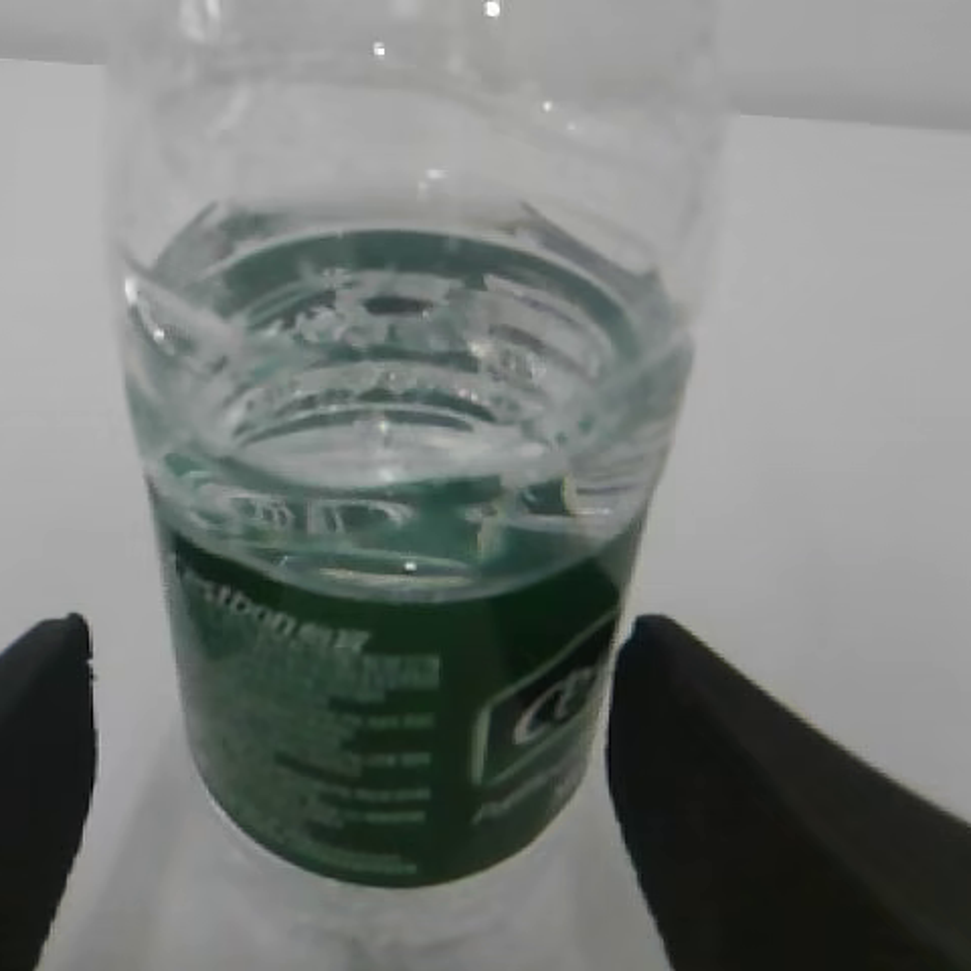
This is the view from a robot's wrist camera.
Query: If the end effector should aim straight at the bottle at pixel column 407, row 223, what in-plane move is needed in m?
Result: Right by 0.023 m; up by 0.009 m.
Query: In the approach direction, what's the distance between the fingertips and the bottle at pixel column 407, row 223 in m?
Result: 0.212 m.
